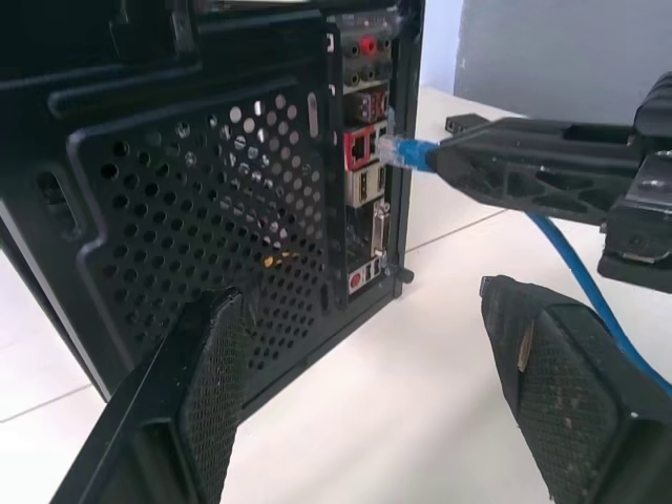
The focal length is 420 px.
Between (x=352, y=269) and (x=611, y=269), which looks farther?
(x=352, y=269)

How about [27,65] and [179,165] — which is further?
[179,165]

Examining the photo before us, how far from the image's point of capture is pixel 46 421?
0.753ft

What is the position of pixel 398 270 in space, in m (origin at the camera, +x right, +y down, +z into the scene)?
(0.044, 0.011, 0.290)

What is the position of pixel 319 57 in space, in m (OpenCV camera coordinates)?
(-0.006, -0.080, 0.165)

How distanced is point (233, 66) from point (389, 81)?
0.090 metres

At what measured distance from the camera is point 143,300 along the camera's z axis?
0.151m

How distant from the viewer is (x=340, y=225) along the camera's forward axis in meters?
0.220

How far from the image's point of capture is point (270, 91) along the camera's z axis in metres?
0.154

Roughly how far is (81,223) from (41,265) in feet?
0.054

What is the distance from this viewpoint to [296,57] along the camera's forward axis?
15.7 centimetres

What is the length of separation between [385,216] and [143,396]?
0.669 feet

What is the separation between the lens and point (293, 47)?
0.155m

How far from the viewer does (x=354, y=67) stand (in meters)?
0.182

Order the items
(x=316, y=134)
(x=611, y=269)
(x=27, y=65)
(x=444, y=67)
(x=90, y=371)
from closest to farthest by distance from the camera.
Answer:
(x=27, y=65) < (x=611, y=269) < (x=90, y=371) < (x=316, y=134) < (x=444, y=67)

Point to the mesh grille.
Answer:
(210, 231)

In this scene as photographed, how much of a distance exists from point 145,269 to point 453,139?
0.408ft

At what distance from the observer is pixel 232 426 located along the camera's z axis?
0.274 feet
